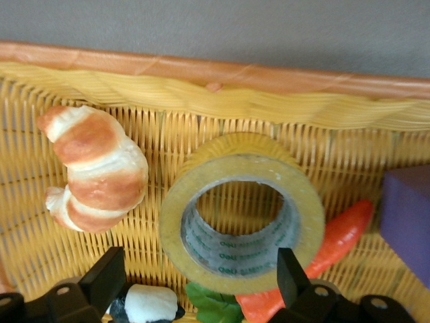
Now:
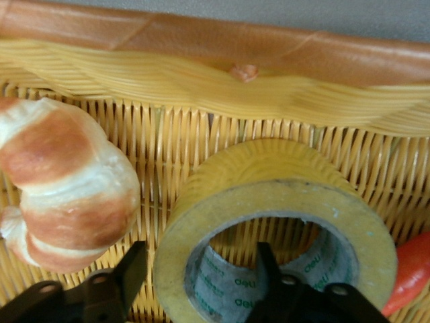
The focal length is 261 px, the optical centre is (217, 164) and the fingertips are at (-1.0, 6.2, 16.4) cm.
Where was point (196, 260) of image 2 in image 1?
[188, 215]
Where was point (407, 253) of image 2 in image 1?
[346, 215]
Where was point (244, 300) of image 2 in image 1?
[227, 255]
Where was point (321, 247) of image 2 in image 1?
[283, 213]
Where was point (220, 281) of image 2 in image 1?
[208, 241]
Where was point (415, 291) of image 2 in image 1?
[351, 243]
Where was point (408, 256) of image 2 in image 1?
[346, 217]
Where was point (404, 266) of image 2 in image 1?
[343, 224]
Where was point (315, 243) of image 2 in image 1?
[280, 212]
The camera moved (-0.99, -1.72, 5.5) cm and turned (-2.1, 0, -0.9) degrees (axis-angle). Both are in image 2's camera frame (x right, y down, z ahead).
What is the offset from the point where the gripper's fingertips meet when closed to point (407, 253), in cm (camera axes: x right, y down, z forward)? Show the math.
Same point in image 1: (346, 215)
Lens distortion: small
Corrected for the turn = (346, 215) rotated by (2.1, 0, 0.9) degrees = (344, 207)
Parallax in x = 344 - 407 = -63 px
Pixels from centre = 344 - 217 = 127 px
Depth = (focal length * move right - pixels from centre * move ahead) / parallax = (261 * (-0.99) - 127 * 5.5) / (-63) = (-258.39 - 698.5) / (-63) = -956.89 / (-63) = 15.2 cm
Right of the camera = (x - centre x) * depth / focal length = (407 - 217) * 15.2 / 261 = 11.1 cm
Down from the camera = (y - centre y) * depth / focal length = (253 - 164) * 15.2 / 261 = 5.2 cm
Offset = (right, down, depth) - fingertips = (11.1, 5.2, 15.2) - (-1.0, 6.2, 16.4) = (12.1, -1.0, -1.2) cm
If I closed now, would that point be between the fingertips? no
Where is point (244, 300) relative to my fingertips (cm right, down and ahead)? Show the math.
Same point in image 1: (227, 255)
Lens distortion: small
Corrected for the turn = (227, 255) rotated by (2.1, 0, 0.9) degrees = (226, 245)
Parallax in y = 245 - 300 = -55 px
Pixels from centre = 245 - 164 = 81 px
Depth = (focal length * move down - pixels from centre * move ahead) / parallax = (261 * (-1.72) - 81 * 5.5) / (-55) = (-448.92 - 445.5) / (-55) = -894.42 / (-55) = 16.3 cm
Right of the camera = (x - centre x) * depth / focal length = (244 - 217) * 16.3 / 261 = 1.7 cm
Down from the camera = (y - centre y) * depth / focal length = (300 - 164) * 16.3 / 261 = 8.5 cm
Offset = (right, down, depth) - fingertips = (1.7, 8.5, 16.3) - (-1.0, 6.2, 16.4) = (2.7, 2.3, -0.1) cm
If I closed now, would that point be between the fingertips? no
